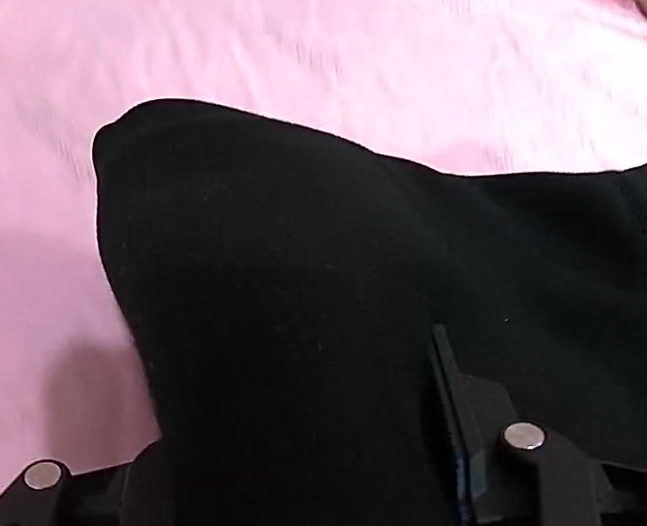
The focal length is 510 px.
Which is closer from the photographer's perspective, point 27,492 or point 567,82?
point 27,492

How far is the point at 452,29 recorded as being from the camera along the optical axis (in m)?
0.476

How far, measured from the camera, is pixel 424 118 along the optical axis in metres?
0.390

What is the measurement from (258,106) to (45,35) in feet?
0.675

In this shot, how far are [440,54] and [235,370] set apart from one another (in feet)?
1.424

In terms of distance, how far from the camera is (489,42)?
1.570 ft

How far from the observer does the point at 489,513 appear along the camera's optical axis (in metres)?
0.068

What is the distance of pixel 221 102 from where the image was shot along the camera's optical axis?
13.96 inches

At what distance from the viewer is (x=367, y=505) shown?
7.2cm

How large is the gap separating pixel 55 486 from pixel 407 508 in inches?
2.22

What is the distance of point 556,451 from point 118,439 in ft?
0.680

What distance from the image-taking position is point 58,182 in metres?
0.287

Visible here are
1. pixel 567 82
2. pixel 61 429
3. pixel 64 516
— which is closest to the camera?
pixel 64 516

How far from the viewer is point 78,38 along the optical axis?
363 mm

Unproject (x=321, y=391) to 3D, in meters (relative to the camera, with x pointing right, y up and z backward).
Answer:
(-0.001, -0.022, -0.087)

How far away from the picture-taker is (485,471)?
0.246 feet

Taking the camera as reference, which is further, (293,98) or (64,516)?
(293,98)

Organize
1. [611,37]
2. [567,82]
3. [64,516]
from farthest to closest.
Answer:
[611,37], [567,82], [64,516]

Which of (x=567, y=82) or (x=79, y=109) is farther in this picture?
(x=567, y=82)

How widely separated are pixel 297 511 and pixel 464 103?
0.404 metres

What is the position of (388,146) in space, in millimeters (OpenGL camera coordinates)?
(47, 84, -365)

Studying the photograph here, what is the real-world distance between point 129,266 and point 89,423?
15.1 cm

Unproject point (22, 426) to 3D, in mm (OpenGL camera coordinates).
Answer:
(-147, -83, -211)
